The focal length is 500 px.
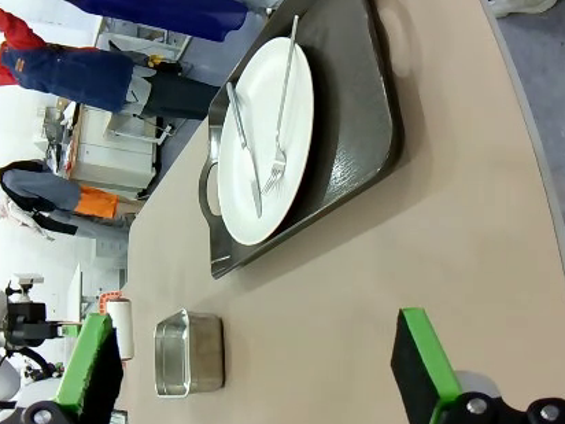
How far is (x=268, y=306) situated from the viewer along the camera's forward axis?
0.583 metres

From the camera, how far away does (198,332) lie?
0.664m

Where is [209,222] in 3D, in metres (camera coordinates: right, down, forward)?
(-0.111, 0.017, 0.751)

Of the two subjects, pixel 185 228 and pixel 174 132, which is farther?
pixel 174 132

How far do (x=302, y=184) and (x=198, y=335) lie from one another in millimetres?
274

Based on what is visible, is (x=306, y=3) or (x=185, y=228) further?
(x=185, y=228)

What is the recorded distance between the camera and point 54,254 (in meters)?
5.421

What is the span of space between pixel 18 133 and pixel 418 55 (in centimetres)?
628.4

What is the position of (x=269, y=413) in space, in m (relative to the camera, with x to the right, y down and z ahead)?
(-0.014, 0.236, 0.550)

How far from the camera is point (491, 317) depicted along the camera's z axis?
0.307 metres

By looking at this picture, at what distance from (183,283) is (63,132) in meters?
4.268

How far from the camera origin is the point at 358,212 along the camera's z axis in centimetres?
45.3

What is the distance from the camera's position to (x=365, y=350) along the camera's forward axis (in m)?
0.419

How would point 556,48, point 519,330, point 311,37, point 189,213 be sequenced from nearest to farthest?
point 519,330 < point 311,37 < point 189,213 < point 556,48

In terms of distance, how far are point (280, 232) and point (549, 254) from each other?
0.339 metres

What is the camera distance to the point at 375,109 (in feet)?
1.438

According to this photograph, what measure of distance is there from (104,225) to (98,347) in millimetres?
4827

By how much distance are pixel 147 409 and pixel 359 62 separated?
0.885m

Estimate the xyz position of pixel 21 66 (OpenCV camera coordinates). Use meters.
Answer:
(-1.293, -0.714, 2.156)

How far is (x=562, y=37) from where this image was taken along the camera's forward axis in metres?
1.105

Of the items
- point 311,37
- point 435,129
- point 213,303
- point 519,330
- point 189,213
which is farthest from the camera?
point 189,213

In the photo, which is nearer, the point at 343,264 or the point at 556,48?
the point at 343,264

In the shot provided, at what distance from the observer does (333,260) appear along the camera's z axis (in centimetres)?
47.9
